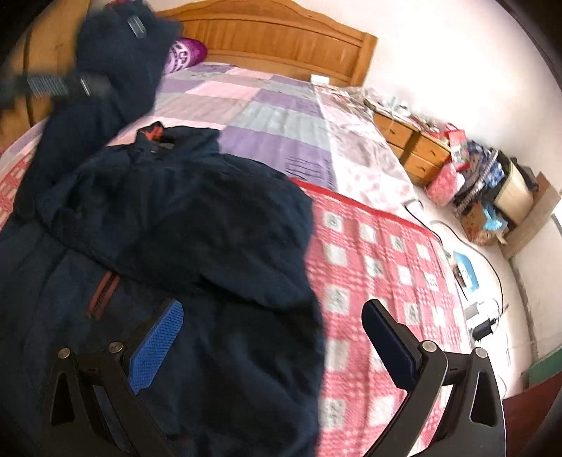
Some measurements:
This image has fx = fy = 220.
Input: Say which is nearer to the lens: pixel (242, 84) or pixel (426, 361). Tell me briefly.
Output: Closer: pixel (426, 361)
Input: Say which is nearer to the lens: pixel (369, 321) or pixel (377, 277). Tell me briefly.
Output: Closer: pixel (369, 321)
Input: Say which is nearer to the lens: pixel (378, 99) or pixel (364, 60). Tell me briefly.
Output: Closer: pixel (364, 60)
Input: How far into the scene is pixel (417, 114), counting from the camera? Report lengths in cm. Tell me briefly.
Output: Estimated at 150.2 centimeters.
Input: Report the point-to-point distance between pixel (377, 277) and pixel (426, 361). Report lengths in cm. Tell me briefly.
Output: Somewhere around 31.4 centimeters.
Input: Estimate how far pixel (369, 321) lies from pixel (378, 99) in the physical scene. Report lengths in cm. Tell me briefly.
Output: Around 197.4 centimeters, point to point.
